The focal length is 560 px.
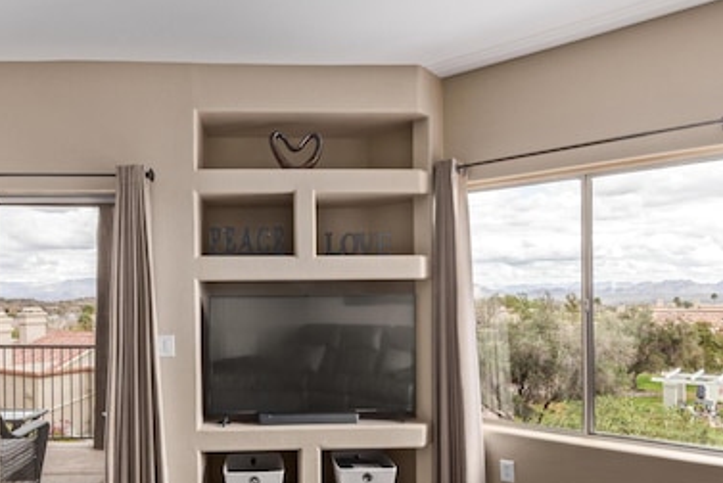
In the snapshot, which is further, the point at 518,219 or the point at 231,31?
the point at 518,219

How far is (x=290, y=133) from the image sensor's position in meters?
3.79

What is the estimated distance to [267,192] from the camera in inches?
134

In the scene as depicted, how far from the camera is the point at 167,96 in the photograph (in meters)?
3.32

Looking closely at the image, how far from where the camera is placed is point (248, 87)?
134 inches

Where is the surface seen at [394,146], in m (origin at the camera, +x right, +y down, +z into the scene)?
(0.20, -0.62, 3.90)

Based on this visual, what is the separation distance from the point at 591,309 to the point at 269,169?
81.7 inches

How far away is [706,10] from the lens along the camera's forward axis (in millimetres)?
3041

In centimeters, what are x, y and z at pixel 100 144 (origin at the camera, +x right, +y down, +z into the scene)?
(-153, -56, 322)

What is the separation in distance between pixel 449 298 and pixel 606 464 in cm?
123

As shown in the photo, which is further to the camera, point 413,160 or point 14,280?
point 413,160

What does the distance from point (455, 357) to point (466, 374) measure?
0.12 meters

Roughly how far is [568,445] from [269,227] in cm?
224

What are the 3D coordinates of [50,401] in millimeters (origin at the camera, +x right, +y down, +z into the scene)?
(-1894, 975, 3181)

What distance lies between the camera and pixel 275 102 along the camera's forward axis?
135 inches

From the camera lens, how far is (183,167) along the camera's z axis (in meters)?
3.29

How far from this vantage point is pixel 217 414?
10.9 ft

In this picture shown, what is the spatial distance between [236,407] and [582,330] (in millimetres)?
2078

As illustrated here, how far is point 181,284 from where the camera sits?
3.24 meters

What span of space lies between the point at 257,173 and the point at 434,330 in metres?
1.44
